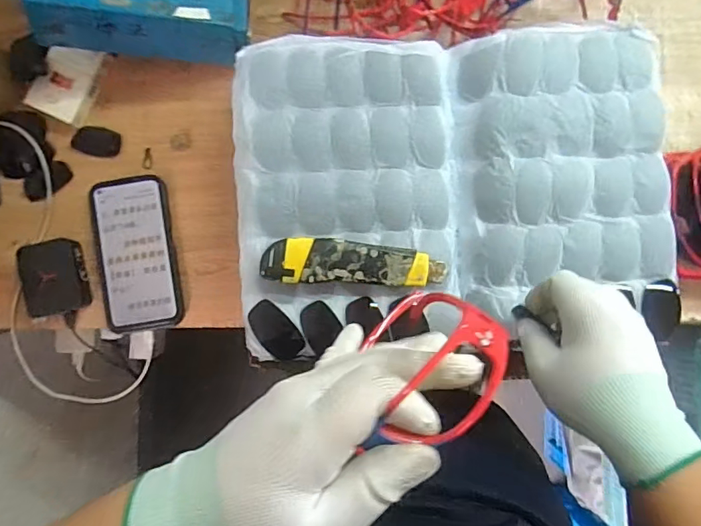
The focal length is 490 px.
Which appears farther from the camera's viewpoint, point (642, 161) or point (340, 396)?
point (642, 161)

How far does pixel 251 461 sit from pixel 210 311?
1.161 feet

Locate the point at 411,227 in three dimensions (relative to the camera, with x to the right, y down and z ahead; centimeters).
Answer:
(5.6, -3.2, 45.1)

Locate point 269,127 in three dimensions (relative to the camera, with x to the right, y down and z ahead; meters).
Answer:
(-0.072, -0.120, 0.440)

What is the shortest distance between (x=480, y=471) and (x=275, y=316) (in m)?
0.290

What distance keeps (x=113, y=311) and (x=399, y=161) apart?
0.342m

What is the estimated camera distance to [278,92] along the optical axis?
0.442 m

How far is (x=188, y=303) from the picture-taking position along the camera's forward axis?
54.0 centimetres

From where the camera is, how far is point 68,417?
0.839 metres

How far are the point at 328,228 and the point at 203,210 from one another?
18.2cm

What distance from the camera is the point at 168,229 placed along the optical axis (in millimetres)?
539

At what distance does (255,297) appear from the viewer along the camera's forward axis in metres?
0.438

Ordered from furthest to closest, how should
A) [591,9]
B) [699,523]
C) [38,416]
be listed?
[38,416]
[591,9]
[699,523]

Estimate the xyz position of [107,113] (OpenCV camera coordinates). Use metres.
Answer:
(-0.269, -0.165, 0.547)

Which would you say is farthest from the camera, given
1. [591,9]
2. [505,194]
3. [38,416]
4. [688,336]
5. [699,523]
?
[38,416]

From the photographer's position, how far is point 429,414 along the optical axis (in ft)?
0.719

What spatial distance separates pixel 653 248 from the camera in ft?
1.462

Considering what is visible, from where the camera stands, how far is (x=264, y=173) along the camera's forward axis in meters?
0.439

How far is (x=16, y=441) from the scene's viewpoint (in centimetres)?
74.3

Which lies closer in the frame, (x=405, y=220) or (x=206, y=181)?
(x=405, y=220)

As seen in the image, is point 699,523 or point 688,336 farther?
point 688,336

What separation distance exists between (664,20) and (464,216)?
0.361 meters

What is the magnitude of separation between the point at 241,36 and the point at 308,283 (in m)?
0.261
